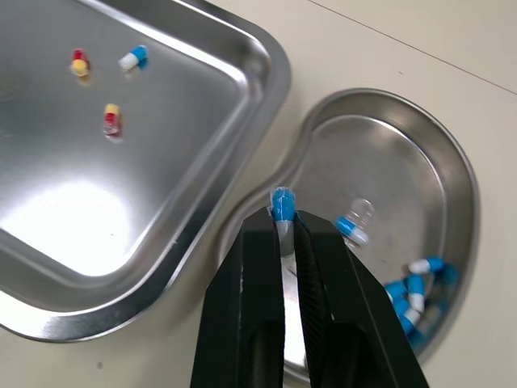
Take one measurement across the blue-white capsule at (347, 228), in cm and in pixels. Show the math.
Real span ~ 2.3 cm
Opposite edges: (336, 220), (366, 242)
Apparent span = sqrt((366 - 336)**2 + (242 - 220)**2) = 37 px
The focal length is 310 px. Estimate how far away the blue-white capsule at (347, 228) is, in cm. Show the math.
Depth = focal length * real span / apparent span = 310 * 2.3 / 37 = 19.3 cm
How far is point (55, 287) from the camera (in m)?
0.150
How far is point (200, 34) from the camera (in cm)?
22.3
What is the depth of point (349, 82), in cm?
26.0
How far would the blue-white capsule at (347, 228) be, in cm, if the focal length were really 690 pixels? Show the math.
Depth = focal length * real span / apparent span = 690 * 2.3 / 37 = 42.9 cm
